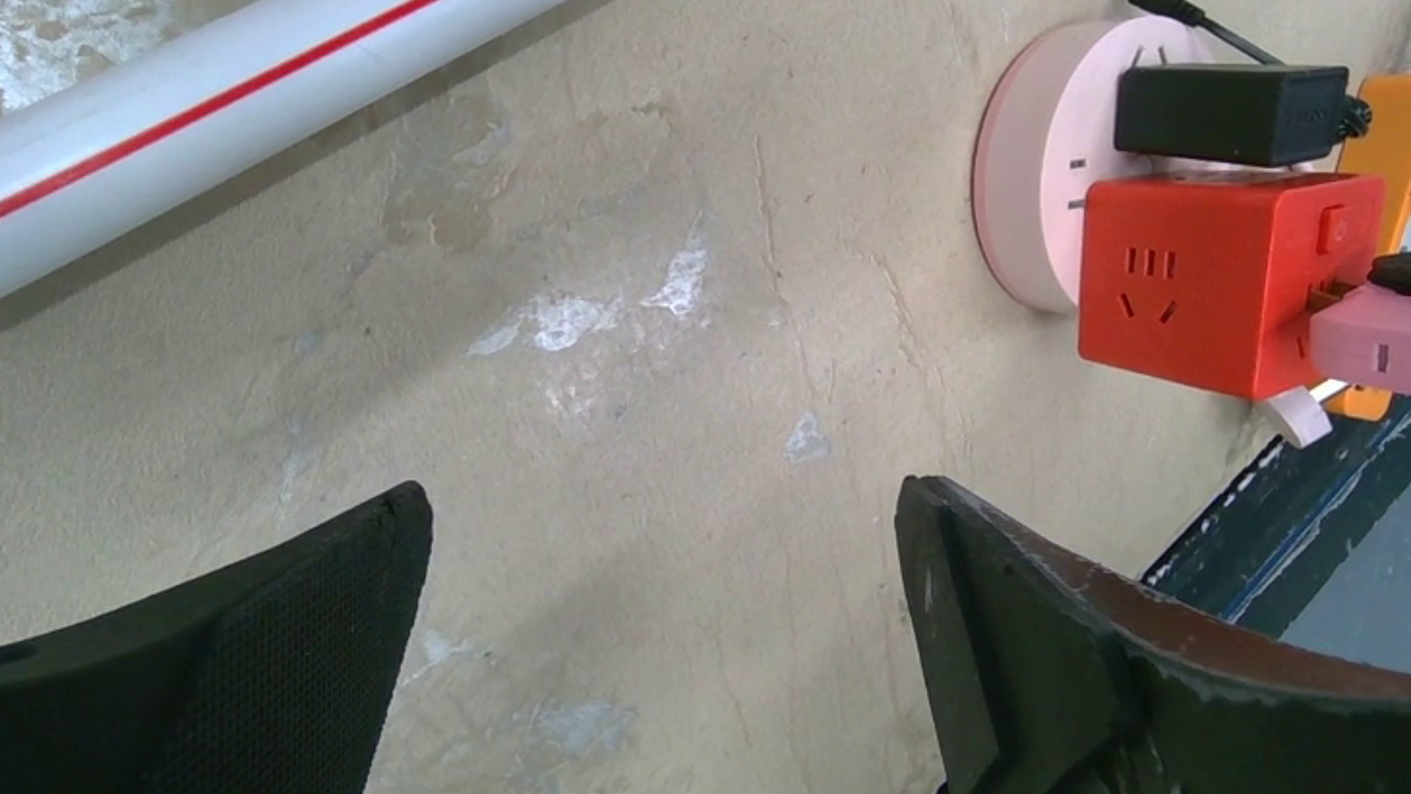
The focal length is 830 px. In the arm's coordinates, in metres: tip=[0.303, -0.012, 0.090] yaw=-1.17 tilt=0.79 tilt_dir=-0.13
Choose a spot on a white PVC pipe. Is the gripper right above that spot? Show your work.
White PVC pipe: pixel (28, 192)
Where the gripper would land: (545, 394)
Offset right in the image ≈ -0.097 m
Offset up in the image ≈ 0.051 m
Image right, in the arm's axes = (cos(yaw), sin(yaw)) = (cos(-1.17), sin(-1.17)) = (0.390, -0.921)
Image up, in the arm's axes = (-sin(yaw), cos(yaw)) = (0.921, 0.390)
Move = offset right × image right + offset up × image up = -0.097 × (0.390, -0.921) + 0.051 × (0.921, 0.390) = (0.009, 0.109) m
New position = tip + move = (0.303, -0.012) + (0.009, 0.109) = (0.312, 0.097) m
Distance to move = √(0.009² + 0.109²) = 0.109 m
Lined up (within 0.02 m)? 0.109 ≥ 0.02, so no
